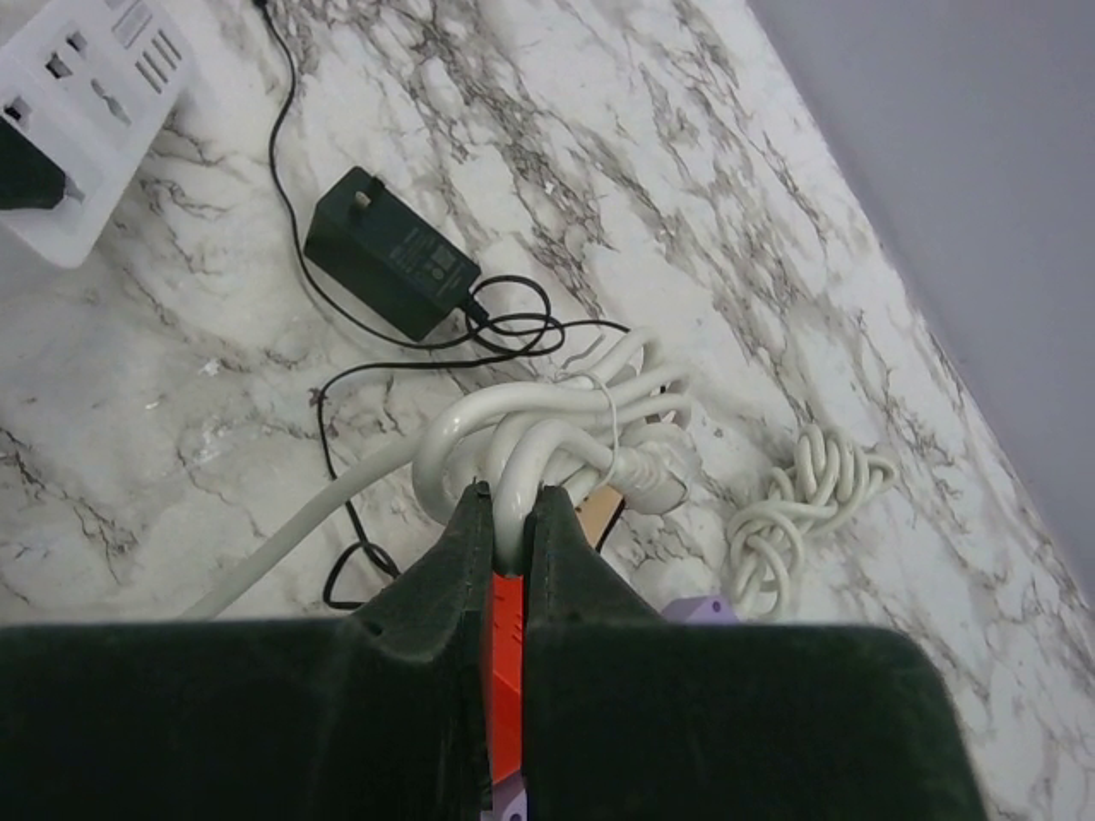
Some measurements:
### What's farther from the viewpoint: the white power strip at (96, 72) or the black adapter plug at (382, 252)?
the black adapter plug

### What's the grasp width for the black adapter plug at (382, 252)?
approximately 1.9 inches

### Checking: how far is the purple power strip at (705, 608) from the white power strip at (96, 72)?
approximately 13.6 inches

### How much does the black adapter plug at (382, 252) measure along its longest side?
approximately 2.8 inches

